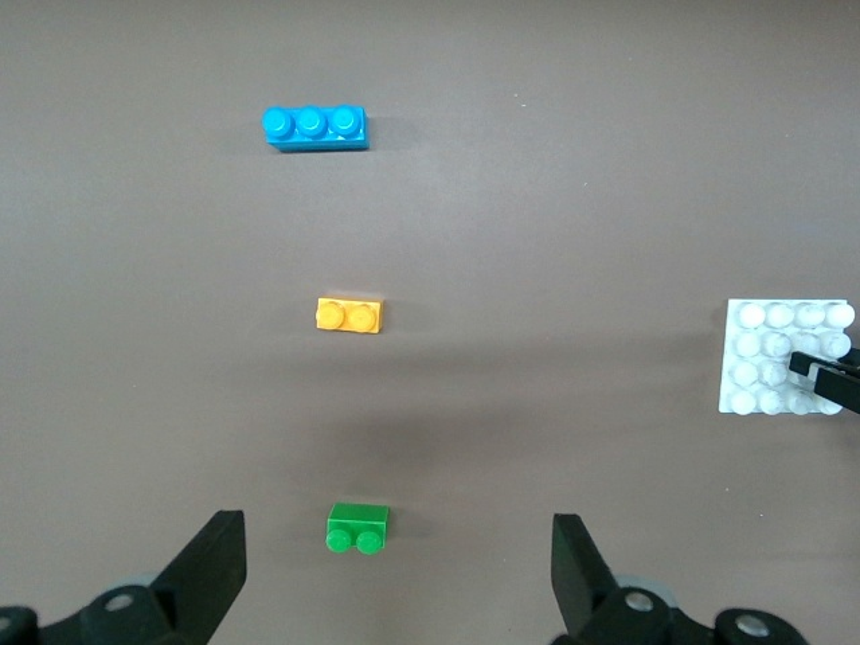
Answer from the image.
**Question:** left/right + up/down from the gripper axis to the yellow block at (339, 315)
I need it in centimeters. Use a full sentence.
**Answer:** It's 8.4 centimeters left and 4.4 centimeters up in the gripper's frame.

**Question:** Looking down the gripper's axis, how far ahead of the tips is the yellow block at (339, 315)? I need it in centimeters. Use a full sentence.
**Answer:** Only counting the approach direction, the yellow block at (339, 315) is forward of the fingertip plane by 35.7 centimeters.

